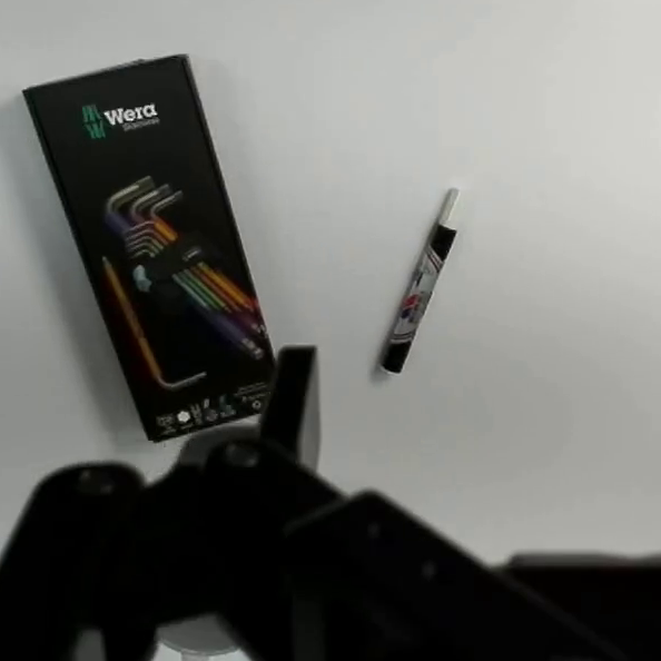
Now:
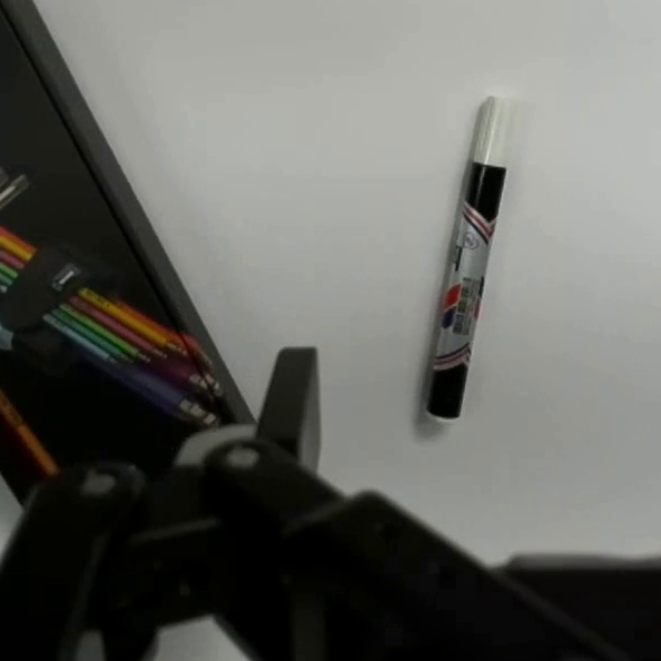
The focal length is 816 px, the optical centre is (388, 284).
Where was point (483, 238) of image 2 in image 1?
[436, 269]
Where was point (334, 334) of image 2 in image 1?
[335, 310]
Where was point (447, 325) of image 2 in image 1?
[405, 317]
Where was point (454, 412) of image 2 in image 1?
[398, 369]
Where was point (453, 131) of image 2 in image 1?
[429, 199]
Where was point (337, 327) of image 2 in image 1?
[339, 307]
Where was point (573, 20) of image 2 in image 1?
[511, 149]
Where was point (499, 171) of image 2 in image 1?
[452, 232]
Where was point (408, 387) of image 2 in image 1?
[372, 350]
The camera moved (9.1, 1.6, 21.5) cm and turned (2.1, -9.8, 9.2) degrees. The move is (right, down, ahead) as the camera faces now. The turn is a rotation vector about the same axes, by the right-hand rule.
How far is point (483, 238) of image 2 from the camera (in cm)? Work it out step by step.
Match in image 1: (436, 269)
Lens distortion: small
With the camera's turn undone = (436, 269) rotated by (-2.1, 9.8, -9.2) degrees = (578, 280)
Shift in x = 578 - 483 = 95 px
Pixels from centre = 578 - 388 = 190 px
Depth = (focal length · move right - pixels from centre · move ahead) / shift = (816 · 9.1 - 190 · 21.5) / 95 = (7425.6 - 4085) / 95 = 3340.6 / 95 = 35.2 cm
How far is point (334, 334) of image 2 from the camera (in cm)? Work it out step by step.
Match in image 1: (335, 310)
Lens distortion: small
With the camera's turn undone = (335, 310) rotated by (-2.1, 9.8, -9.2) degrees = (482, 337)
Shift in x = 482 - 334 = 148 px
Pixels from centre = 482 - 388 = 94 px
Depth = (focal length · move right - pixels from centre · move ahead) / shift = (816 · 9.1 - 94 · 21.5) / 148 = (7425.6 - 2021) / 148 = 5404.6 / 148 = 36.5 cm
